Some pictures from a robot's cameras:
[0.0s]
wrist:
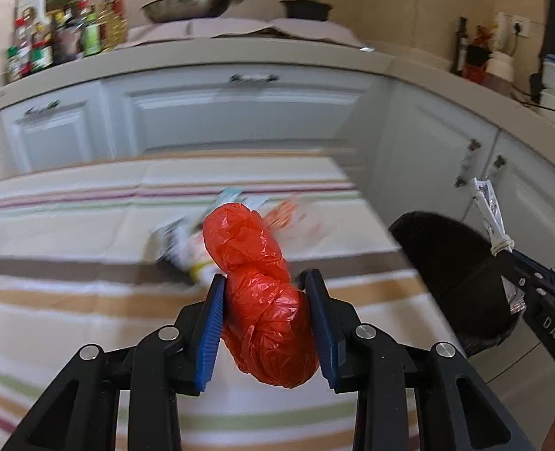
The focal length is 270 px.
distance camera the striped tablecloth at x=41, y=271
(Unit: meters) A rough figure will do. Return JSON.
{"estimate_m": 0.20}
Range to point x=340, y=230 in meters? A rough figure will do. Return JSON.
{"estimate_m": 0.29}
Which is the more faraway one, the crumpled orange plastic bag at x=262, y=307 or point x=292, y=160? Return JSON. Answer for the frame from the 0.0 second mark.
{"estimate": "point x=292, y=160"}
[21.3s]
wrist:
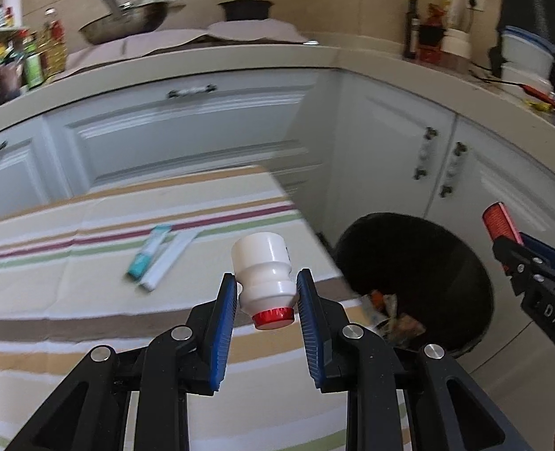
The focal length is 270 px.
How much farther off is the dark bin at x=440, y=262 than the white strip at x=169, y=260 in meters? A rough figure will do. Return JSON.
{"estimate_m": 0.17}
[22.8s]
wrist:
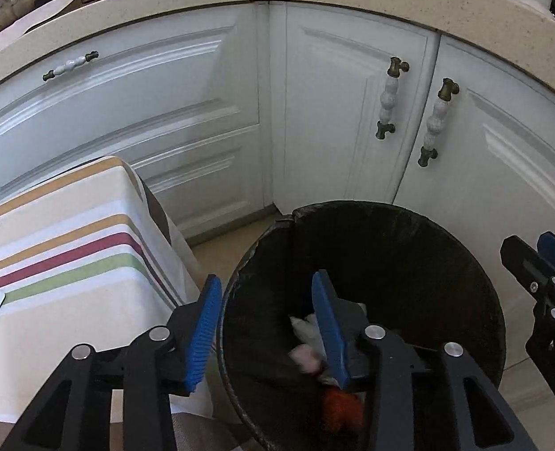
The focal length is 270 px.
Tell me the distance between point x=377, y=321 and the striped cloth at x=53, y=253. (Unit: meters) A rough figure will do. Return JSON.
{"estimate_m": 0.38}
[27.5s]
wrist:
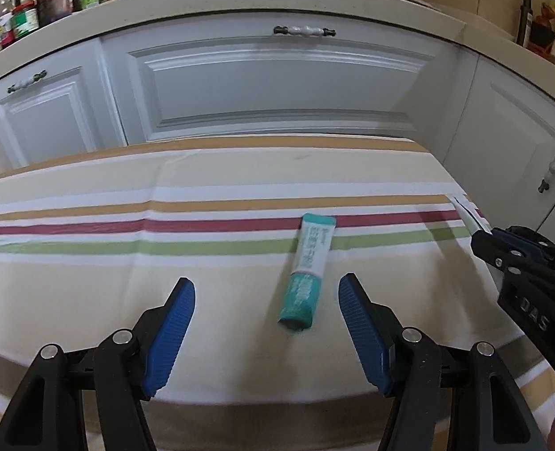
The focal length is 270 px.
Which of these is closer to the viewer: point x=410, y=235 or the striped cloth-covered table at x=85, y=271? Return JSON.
{"estimate": "striped cloth-covered table at x=85, y=271"}
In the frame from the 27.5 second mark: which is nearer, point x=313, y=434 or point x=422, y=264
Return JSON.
{"estimate": "point x=313, y=434"}
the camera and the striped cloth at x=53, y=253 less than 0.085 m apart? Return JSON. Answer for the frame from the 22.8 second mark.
{"estimate": false}
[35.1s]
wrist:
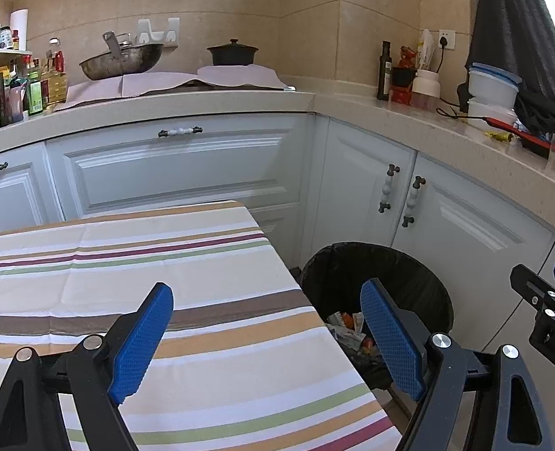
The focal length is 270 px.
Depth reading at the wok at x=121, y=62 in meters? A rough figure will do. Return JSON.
{"estimate_m": 0.63}
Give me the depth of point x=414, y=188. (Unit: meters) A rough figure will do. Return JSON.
{"estimate_m": 0.50}
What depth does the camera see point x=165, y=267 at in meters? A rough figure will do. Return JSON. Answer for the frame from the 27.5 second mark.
{"estimate_m": 0.16}
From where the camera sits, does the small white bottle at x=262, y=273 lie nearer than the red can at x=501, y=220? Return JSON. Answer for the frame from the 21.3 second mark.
{"estimate": true}
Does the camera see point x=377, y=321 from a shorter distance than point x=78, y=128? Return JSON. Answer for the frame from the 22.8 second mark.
{"estimate": true}
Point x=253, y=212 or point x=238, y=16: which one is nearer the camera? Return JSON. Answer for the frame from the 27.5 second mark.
{"estimate": "point x=253, y=212"}
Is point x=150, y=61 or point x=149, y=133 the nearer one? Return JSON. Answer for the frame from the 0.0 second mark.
{"estimate": "point x=150, y=61"}
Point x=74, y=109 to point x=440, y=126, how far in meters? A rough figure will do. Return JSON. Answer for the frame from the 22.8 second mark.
{"estimate_m": 0.62}
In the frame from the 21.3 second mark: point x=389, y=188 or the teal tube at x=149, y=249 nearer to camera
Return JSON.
{"estimate": "teal tube at x=149, y=249"}
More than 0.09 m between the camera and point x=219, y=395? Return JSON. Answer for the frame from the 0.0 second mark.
{"estimate": true}
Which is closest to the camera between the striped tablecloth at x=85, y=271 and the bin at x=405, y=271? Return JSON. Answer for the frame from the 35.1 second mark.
{"estimate": "striped tablecloth"}
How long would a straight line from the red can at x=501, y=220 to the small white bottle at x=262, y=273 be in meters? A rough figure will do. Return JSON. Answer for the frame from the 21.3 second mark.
{"estimate_m": 0.18}
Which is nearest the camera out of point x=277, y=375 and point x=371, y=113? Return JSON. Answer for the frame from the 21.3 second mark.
{"estimate": "point x=277, y=375"}
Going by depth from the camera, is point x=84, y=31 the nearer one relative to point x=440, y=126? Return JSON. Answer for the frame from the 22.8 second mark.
{"estimate": false}
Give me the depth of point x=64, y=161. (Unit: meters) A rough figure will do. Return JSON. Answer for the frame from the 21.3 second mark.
{"estimate_m": 0.54}
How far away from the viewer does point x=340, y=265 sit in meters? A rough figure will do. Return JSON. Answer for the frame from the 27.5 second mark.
{"estimate_m": 0.17}
